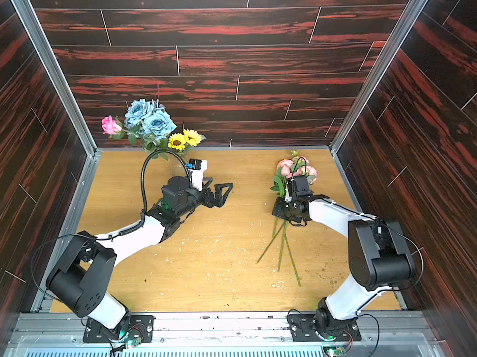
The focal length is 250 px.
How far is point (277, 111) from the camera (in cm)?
108.0
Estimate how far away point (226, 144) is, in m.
1.235
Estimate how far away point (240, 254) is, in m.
0.901
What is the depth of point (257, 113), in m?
1.092
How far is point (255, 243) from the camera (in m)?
0.927
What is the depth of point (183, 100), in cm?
103.0
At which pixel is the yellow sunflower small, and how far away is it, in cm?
(192, 137), 96.2 cm
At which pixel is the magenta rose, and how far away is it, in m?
(110, 126), 0.744 m
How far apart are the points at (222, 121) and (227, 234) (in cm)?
49.4
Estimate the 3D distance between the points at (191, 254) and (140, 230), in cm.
38.5
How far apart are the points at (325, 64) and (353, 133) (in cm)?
36.0
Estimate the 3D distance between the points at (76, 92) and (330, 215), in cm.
99.9
